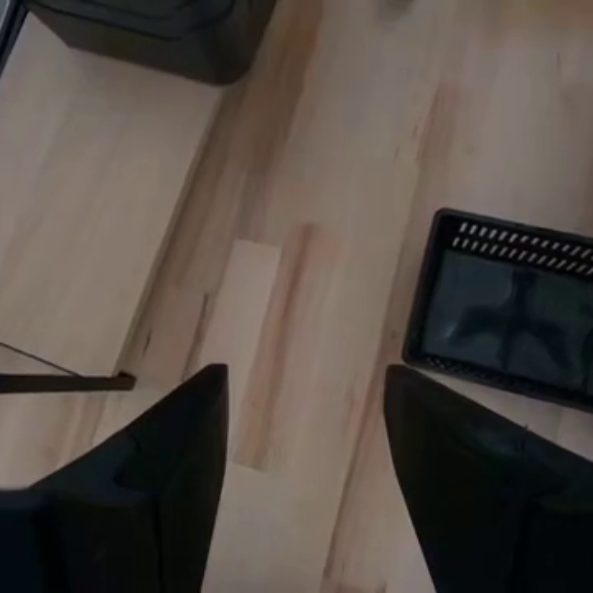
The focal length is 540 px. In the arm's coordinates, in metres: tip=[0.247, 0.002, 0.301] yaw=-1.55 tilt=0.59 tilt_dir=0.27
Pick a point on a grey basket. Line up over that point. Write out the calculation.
Grey basket: pixel (149, 25)
Going straight down, the gripper lands at: (350, 415)
Error right in the image ≈ -0.122 m
Error up in the image ≈ 0.257 m
Image right, in the arm's axes = (cos(yaw), sin(yaw)) = (cos(-1.55), sin(-1.55)) = (0.021, -1.000)
Image up, in the arm's axes = (-sin(yaw), cos(yaw)) = (1.000, 0.021)
Move = error right * image right + error up * image up = -0.122 * (0.021, -1.000) + 0.257 * (1.000, 0.021) = (0.254, 0.127) m
Goal = tip + move = (0.247, 0.002) + (0.254, 0.127) = (0.501, 0.129) m
Distance to move = sqrt(0.254^2 + 0.127^2) = 0.284 m
Already lined up (within 0.02 m)? 0.284 >= 0.02, so no
